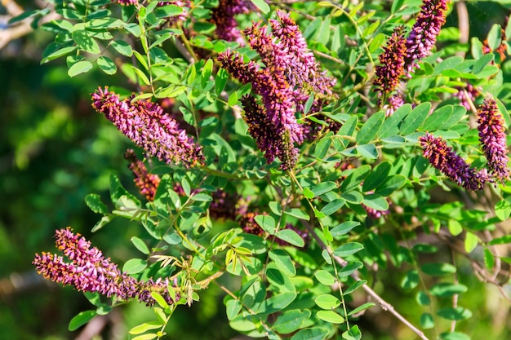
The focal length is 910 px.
Q: Actual length of the green leaf located at 447,289, please.
(A) 3.8 centimeters
(B) 2.7 centimeters
A: (A)
Q: How much jaw opening does the green leaf located at 447,289 require?
A: 1.5 centimeters
Q: For this image, determine the depth of the green leaf located at 447,289.
(A) 90.1 centimeters
(B) 57.7 centimeters
A: (A)
